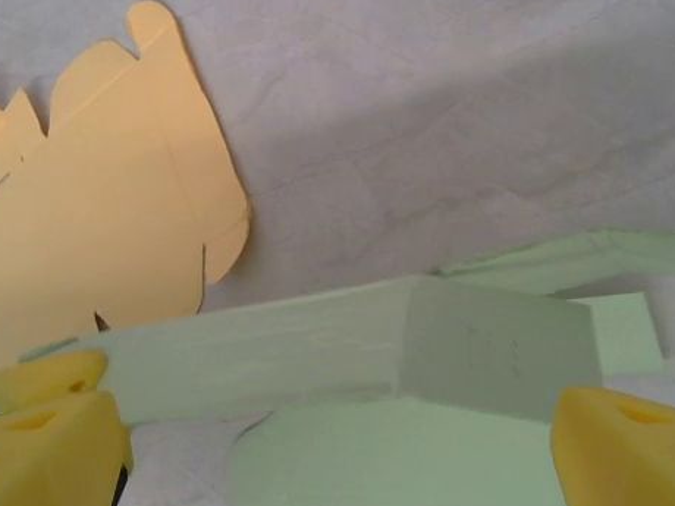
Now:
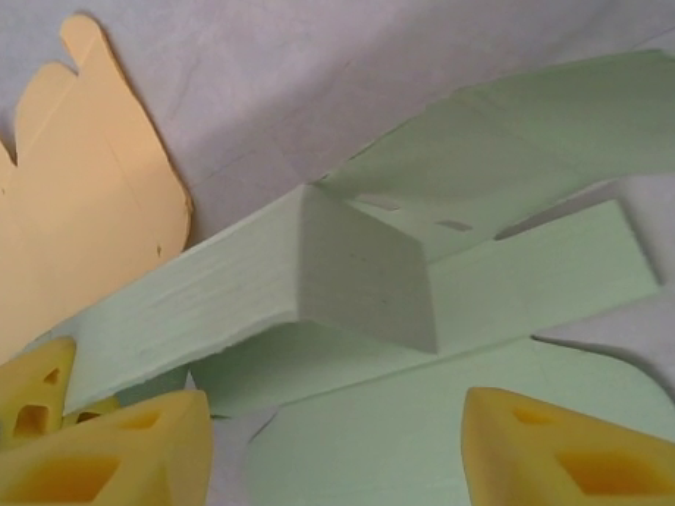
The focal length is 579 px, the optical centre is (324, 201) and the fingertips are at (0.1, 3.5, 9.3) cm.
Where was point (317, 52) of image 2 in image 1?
[417, 92]
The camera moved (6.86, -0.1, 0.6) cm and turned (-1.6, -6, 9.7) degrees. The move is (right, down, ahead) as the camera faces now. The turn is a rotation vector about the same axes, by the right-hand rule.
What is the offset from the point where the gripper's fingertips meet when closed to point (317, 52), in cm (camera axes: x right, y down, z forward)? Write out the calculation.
Match in image 1: (417, 92)
Lens distortion: small
Corrected for the turn = (417, 92) rotated by (1.6, 6, -9.7) degrees = (459, 53)
Disparity in x = 459 − 317 = 142 px
Pixels from centre = 459 − 324 = 135 px
Depth = (focal length × move right − pixels from centre × move ahead) / disparity = (579 × 6.86 − 135 × 0.6) / 142 = (3971.94 − 81) / 142 = 3890.94 / 142 = 27.4 cm
Right of the camera = (x − centre x) × depth / focal length = (317 − 324) × 27.4 / 579 = -0.3 cm
Down from the camera = (y − centre y) × depth / focal length = (52 − 201) × 27.4 / 579 = -7.1 cm
From the fingertips = (right, down, depth) − fingertips = (-0.3, -7.1, 27.4) − (0.1, 3.5, 9.3) = (-0.4, -10.6, 18.1) cm
Would closing now pinch that exact spot? no
